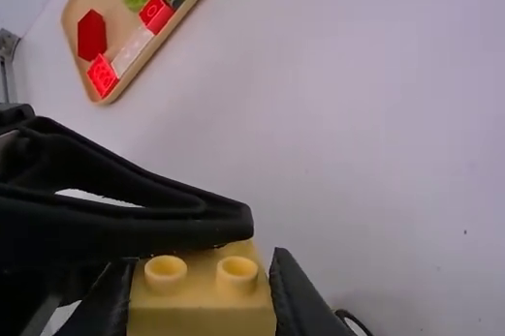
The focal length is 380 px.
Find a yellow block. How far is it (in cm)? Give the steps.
Location: (201, 329)
Edge pixels: (130, 301), (271, 301)
Apparent span = 271 - 130 = 141 px
True span ≈ 2.9 cm
Depth = focal length × true span / apparent span = 380 × 2.9 / 141 = 7.8 cm
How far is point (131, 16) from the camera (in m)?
0.454
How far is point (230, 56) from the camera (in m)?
0.338
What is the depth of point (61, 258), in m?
0.079
